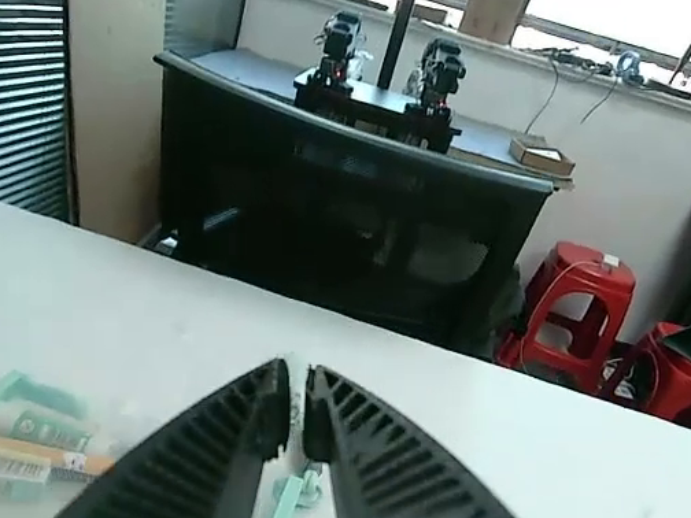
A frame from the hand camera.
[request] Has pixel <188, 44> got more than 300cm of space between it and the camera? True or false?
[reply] False.
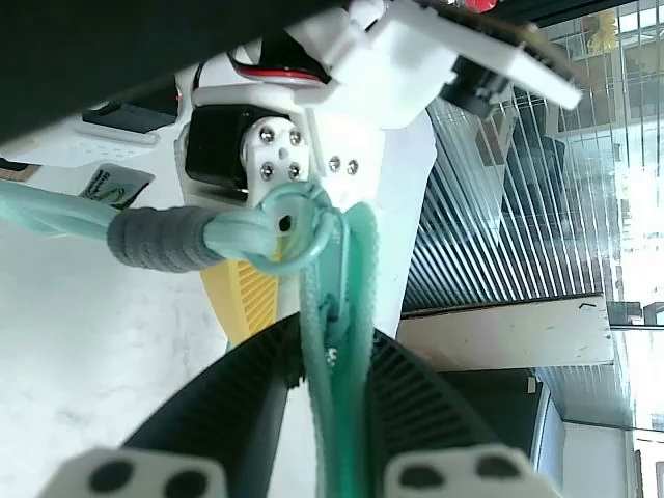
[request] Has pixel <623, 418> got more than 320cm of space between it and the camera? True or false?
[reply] False.
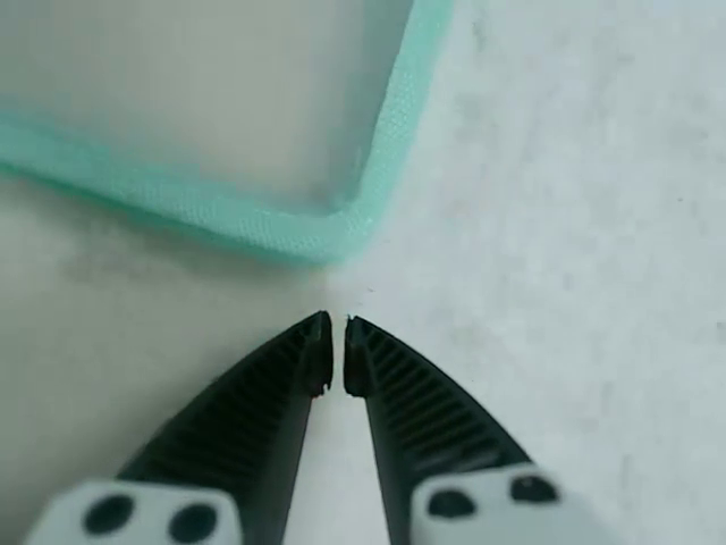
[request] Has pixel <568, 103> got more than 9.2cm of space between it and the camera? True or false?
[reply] True.
